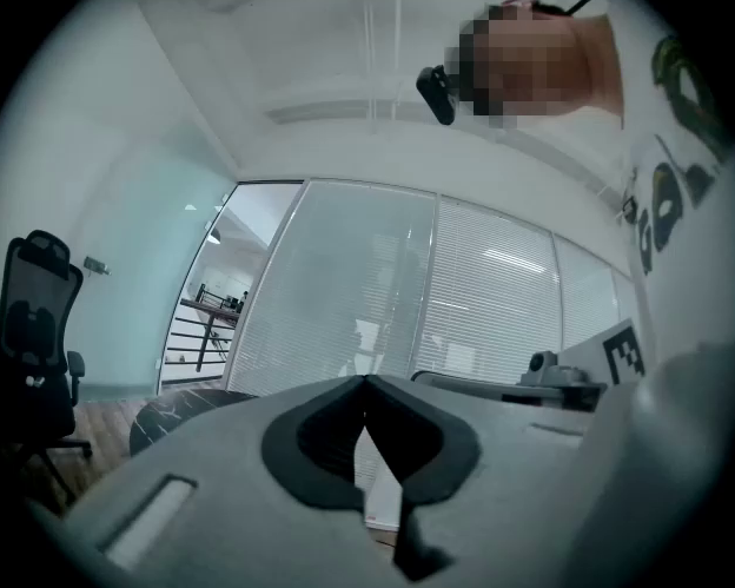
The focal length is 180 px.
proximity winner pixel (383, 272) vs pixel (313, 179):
pixel (383, 272)
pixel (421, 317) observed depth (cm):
101.2
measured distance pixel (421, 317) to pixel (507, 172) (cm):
123.2
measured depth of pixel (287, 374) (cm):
96.4
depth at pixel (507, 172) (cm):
93.8
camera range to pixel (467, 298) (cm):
102.9
